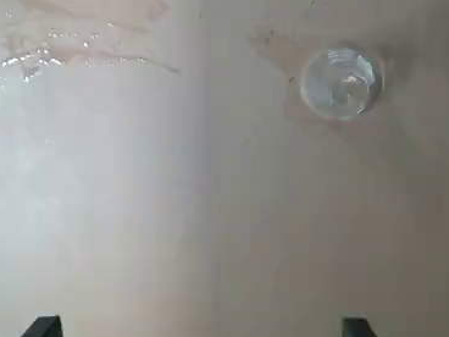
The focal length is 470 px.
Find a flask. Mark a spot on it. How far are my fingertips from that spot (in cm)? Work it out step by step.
Where the fingertips would meet: pixel (206, 322), depth ≈ 15.6 cm
Flask: pixel (343, 83), depth ≈ 55.5 cm
Ahead = object depth − fingertip depth = 55.5 − 15.6 = 39.9 cm
Right of the fingertips ≈ 13.9 cm
Down from the fingertips ≈ -14.1 cm
Distance = √(ahead² + right² + down²) = √(39.9² + 13.9² + (-14.1)²) = 44.5 cm
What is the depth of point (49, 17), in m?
0.588
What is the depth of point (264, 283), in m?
0.623
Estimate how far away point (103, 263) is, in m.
0.648
